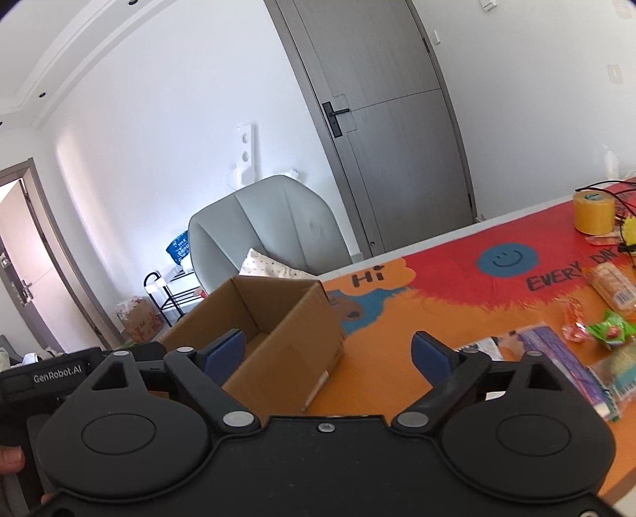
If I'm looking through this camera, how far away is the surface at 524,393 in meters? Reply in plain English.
In camera coordinates, the surface at 524,393 has a depth of 0.06 m.

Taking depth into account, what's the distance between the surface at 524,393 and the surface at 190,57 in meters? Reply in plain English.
The vector from the surface at 524,393 to the surface at 190,57 has a length of 2.22 m.

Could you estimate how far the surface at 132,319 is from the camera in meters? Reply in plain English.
The distance between the lens and the surface at 132,319 is 2.12 m.

